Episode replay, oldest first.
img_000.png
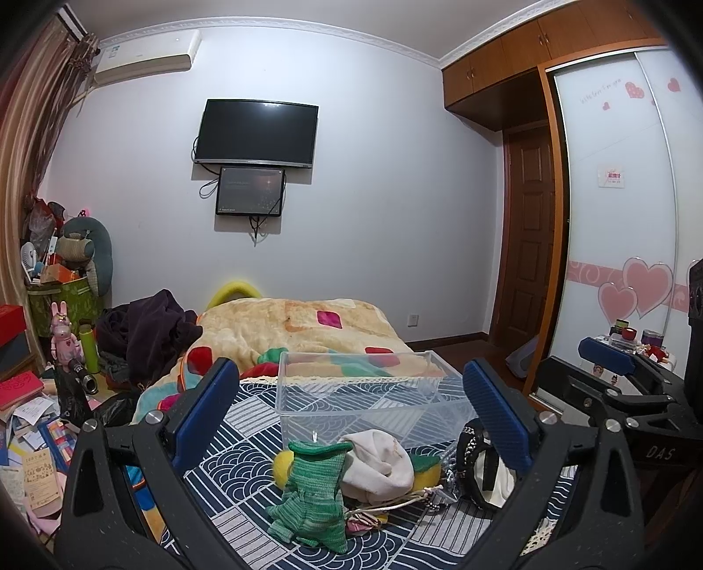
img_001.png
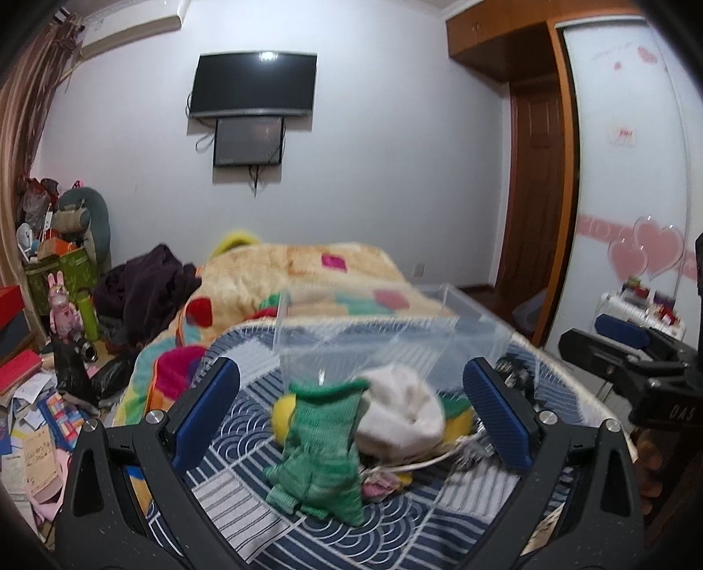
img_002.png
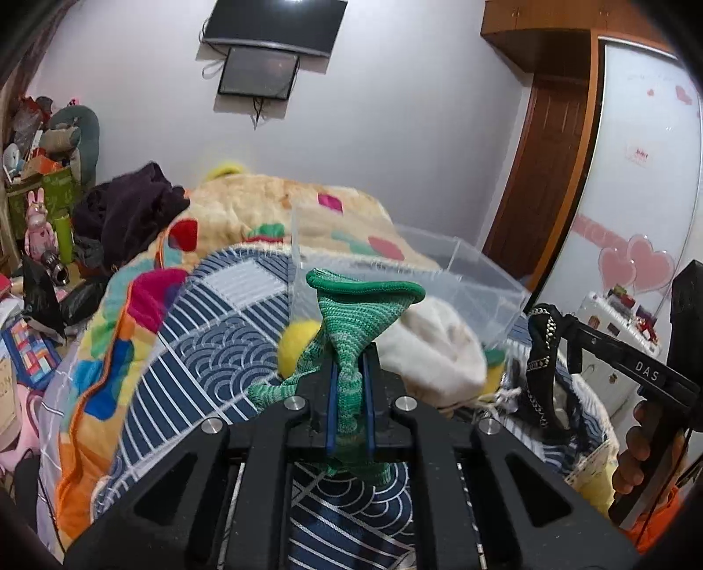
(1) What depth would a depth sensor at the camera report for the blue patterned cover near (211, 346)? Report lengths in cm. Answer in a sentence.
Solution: The depth of the blue patterned cover near (211, 346) is 18 cm.
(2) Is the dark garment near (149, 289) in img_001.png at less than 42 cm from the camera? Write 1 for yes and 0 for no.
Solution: 0
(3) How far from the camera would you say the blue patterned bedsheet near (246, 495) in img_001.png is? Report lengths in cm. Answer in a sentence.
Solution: The range from the camera to the blue patterned bedsheet near (246, 495) in img_001.png is 14 cm.
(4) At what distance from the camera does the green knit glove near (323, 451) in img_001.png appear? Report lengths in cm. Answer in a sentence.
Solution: From where the picture was taken, the green knit glove near (323, 451) in img_001.png is about 15 cm away.
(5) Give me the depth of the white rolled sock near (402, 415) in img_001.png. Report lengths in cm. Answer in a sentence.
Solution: The depth of the white rolled sock near (402, 415) in img_001.png is 17 cm.
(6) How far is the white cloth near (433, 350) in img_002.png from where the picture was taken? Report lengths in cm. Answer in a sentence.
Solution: The z-distance from the camera to the white cloth near (433, 350) in img_002.png is 15 cm.
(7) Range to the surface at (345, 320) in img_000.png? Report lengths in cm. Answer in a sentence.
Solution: From the lens, the surface at (345, 320) in img_000.png is about 96 cm away.
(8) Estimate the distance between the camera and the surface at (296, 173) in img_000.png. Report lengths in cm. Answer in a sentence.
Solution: By my estimate, the surface at (296, 173) in img_000.png is 156 cm from the camera.
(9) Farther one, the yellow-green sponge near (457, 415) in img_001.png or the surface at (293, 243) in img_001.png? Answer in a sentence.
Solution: Of the two, the yellow-green sponge near (457, 415) in img_001.png and the surface at (293, 243) in img_001.png, the farther is the surface at (293, 243) in img_001.png.
